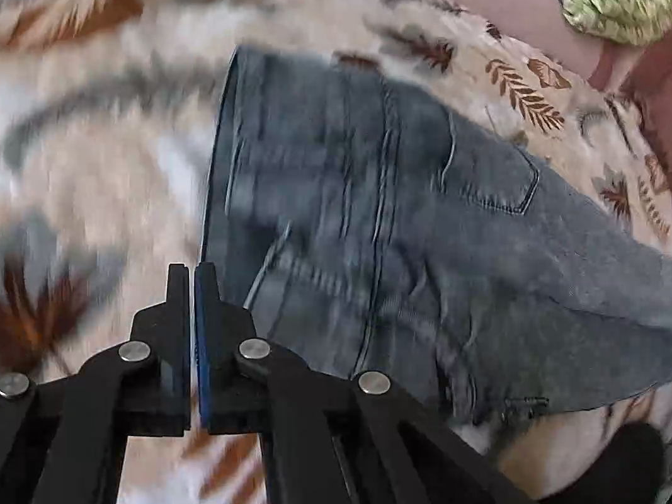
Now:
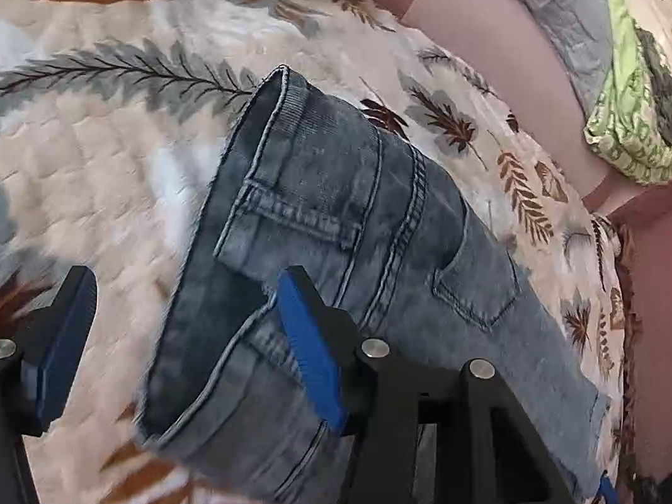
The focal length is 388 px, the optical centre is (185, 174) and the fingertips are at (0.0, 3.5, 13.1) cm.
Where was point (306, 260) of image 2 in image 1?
[305, 192]
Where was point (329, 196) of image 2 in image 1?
[308, 134]
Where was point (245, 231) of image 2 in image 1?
[246, 183]
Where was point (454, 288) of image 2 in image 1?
[464, 184]
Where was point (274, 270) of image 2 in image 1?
[280, 208]
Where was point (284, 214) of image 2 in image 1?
[274, 161]
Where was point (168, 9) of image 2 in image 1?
[138, 30]
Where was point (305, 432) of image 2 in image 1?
[351, 338]
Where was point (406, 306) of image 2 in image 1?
[414, 209]
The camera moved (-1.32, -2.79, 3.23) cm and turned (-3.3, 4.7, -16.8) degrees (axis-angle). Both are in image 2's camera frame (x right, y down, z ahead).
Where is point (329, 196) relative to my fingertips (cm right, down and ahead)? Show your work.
In image 1: (308, 134)
Lens distortion: small
With the camera's turn undone = (308, 134) rotated by (3.3, -4.7, 16.8) degrees = (284, 145)
Shift in y = 145 - 196 = -51 px
Pixels from centre = 145 - 174 = -29 px
Depth = (focal length · move down - pixels from centre · move ahead) / shift = (388 · (-2.79) - (-29) · 3.23) / (-51) = (-1082.52 - (-93.67)) / (-51) = -988.85 / (-51) = 19.4 cm
Right of the camera ≈ 7.6 cm
Down from the camera ≈ 1.1 cm
From the fingertips = (right, down, depth) - fingertips = (7.6, 1.1, 19.4) - (0.0, 3.5, 13.1) = (7.6, -2.4, 6.3) cm
Is that point where the fingertips would close? no
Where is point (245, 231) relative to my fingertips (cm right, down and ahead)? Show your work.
In image 1: (246, 183)
Lens distortion: small
With the camera's turn undone = (246, 183) rotated by (3.3, -4.7, 16.8) degrees = (212, 173)
Shift in y = 173 - 231 = -58 px
Pixels from centre = 173 - 174 = -1 px
Depth = (focal length · move down - pixels from centre · move ahead) / shift = (388 · (-2.79) - (-1) · 3.23) / (-58) = (-1082.52 - (-3.23)) / (-58) = -1079.29 / (-58) = 18.6 cm
Right of the camera = (x - centre x) · depth / focal length = (245 - 185) · 18.6 / 388 = 2.9 cm
Down from the camera = (y - centre y) · depth / focal length = (231 - 174) · 18.6 / 388 = 2.7 cm
From the fingertips = (right, down, depth) - fingertips = (2.9, 2.7, 18.6) - (0.0, 3.5, 13.1) = (2.9, -0.8, 5.5) cm
Is that point where the fingertips would close? no
